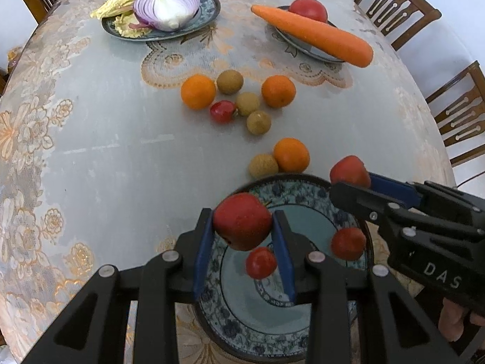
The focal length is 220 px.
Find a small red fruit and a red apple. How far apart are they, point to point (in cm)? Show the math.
Small red fruit: at (222, 111), depth: about 19.6 cm
Red apple: at (243, 226), depth: about 10.5 cm
Gap across the image: about 8.1 cm
Depth gap = 19.6 - 10.5 = 9.1 cm
Total distance = sqrt(gap across the image^2 + depth gap^2) = sqrt(8.1^2 + 9.1^2) = 12.2 cm
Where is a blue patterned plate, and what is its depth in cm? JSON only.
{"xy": [250, 324], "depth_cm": 14.3}
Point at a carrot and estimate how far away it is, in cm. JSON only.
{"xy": [315, 34], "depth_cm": 24.1}
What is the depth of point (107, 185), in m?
0.17
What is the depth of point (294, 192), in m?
0.19
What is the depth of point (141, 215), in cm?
16.5
